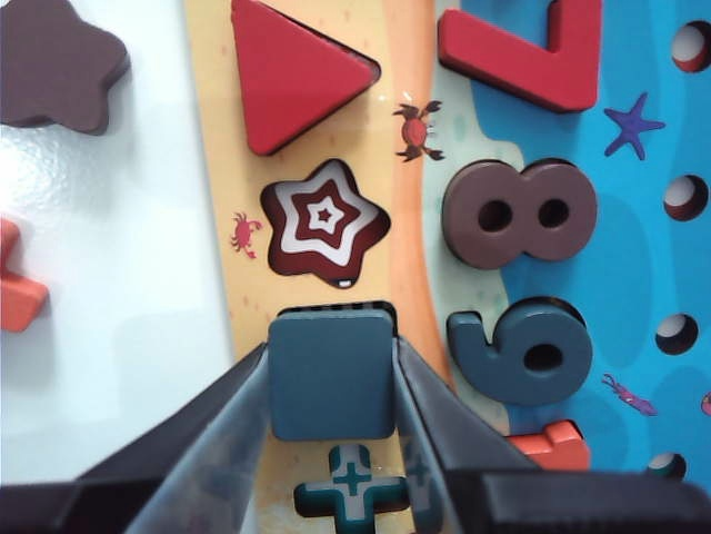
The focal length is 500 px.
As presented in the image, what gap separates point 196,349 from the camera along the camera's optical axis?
0.15m

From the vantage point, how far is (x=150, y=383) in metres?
0.15

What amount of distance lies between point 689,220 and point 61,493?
0.518 ft

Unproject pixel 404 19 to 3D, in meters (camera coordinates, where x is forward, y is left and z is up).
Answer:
(0.129, -0.011, 0.063)

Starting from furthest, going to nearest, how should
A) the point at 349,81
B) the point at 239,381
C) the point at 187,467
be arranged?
the point at 349,81 > the point at 239,381 > the point at 187,467

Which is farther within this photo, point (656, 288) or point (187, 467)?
point (656, 288)

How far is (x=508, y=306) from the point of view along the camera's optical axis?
0.15 meters

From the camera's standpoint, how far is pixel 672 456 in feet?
0.53

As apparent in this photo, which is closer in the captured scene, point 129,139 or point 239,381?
point 239,381

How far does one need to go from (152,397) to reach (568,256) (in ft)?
0.41

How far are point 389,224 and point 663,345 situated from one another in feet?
0.30

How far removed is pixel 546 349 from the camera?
0.484 feet

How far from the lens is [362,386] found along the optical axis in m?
0.12

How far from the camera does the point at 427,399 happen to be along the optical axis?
3.30 inches

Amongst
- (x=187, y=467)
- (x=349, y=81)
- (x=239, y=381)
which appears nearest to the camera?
(x=187, y=467)

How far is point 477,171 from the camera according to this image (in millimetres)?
131

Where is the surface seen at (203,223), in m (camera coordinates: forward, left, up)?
(0.140, 0.044, 0.012)

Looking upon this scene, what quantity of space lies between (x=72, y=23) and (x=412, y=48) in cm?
8.1

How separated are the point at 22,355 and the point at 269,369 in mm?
78

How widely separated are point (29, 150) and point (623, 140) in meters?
0.16

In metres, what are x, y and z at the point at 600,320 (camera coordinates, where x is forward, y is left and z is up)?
(0.148, -0.070, -0.016)

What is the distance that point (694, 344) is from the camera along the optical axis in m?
0.15

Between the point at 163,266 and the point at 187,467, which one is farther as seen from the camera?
the point at 163,266
